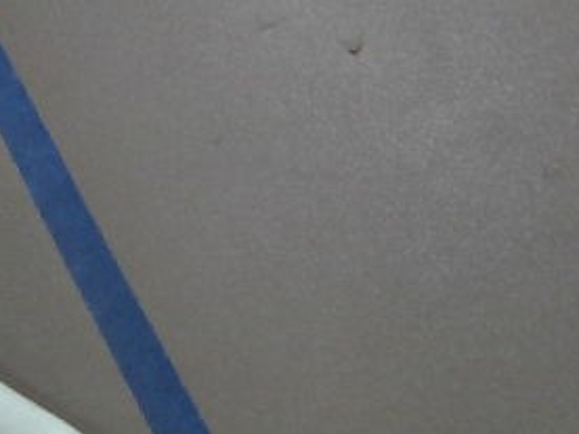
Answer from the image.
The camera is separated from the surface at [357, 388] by 8 in.
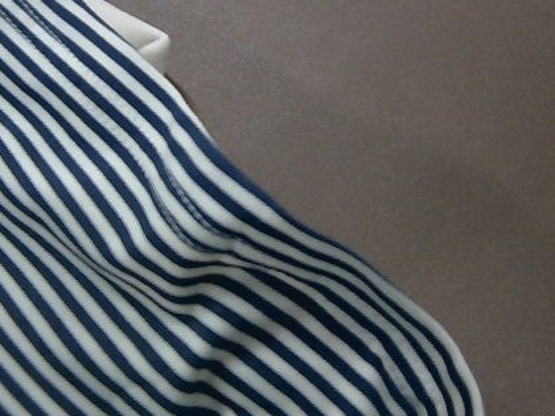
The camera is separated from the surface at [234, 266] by 6 in.
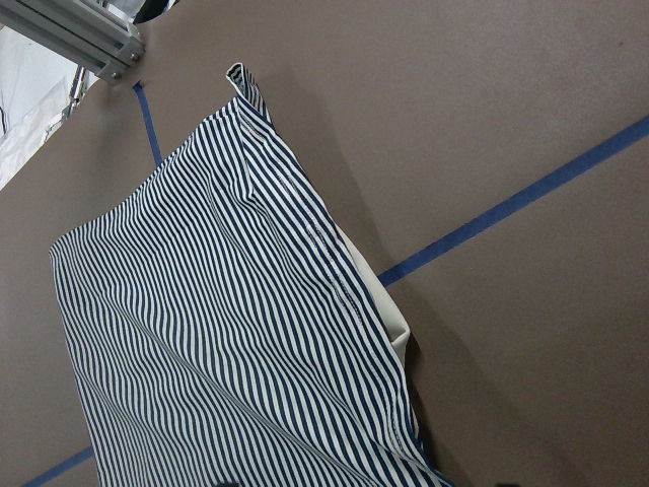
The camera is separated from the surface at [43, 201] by 23 in.
